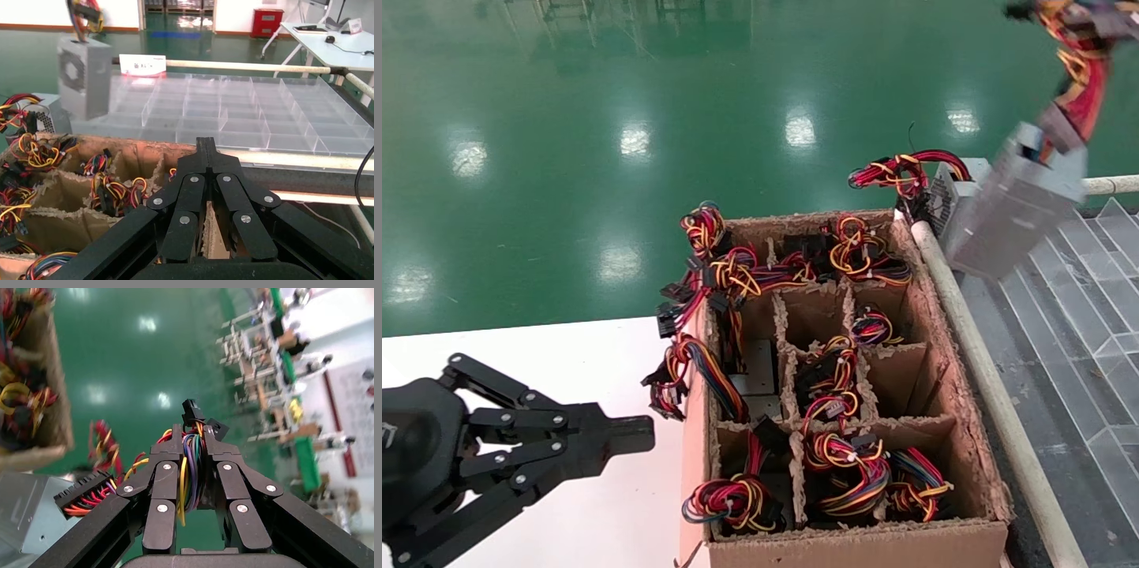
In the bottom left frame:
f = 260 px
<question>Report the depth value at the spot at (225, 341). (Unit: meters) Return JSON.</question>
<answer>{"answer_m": 3.46}</answer>
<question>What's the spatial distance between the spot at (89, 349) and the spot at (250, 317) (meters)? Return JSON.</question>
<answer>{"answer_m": 3.39}</answer>
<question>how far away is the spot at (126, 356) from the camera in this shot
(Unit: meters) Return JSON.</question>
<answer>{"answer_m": 2.07}</answer>
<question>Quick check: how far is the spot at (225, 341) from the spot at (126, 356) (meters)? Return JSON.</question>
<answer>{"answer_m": 1.79}</answer>
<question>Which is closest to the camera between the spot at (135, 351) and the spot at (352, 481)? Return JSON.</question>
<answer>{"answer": "spot at (135, 351)"}</answer>
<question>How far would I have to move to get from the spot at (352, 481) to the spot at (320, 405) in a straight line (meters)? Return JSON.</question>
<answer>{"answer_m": 1.66}</answer>
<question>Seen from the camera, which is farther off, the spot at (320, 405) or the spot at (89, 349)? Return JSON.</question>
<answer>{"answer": "spot at (320, 405)"}</answer>
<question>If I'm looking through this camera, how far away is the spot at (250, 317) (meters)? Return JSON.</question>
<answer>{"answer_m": 4.40}</answer>
